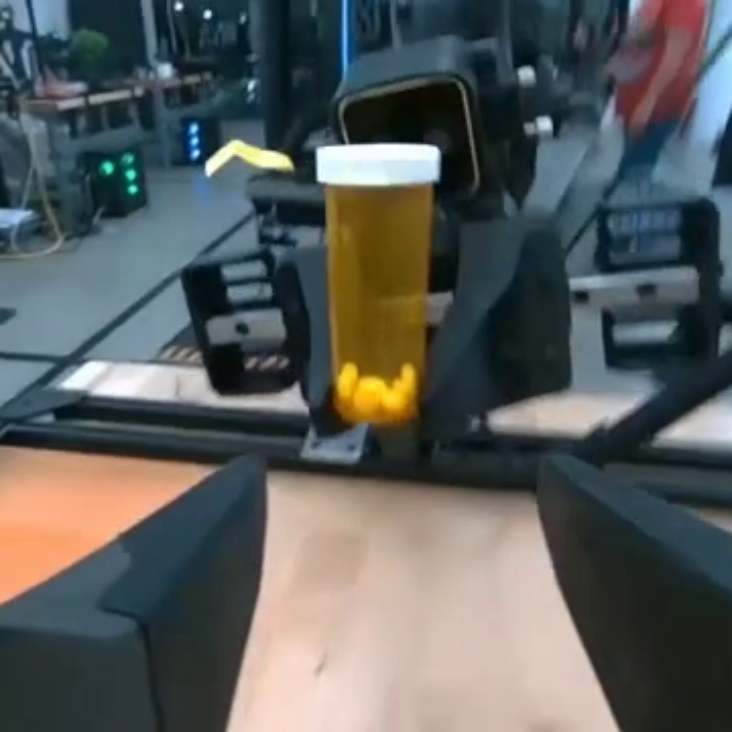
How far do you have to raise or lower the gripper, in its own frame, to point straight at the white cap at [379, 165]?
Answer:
Up: 49 mm
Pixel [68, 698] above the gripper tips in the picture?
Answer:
No
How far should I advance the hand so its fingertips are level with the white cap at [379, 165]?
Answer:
45 mm
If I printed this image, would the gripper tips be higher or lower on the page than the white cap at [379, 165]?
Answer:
Lower
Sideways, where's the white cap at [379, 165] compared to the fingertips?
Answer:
Left: 4 mm
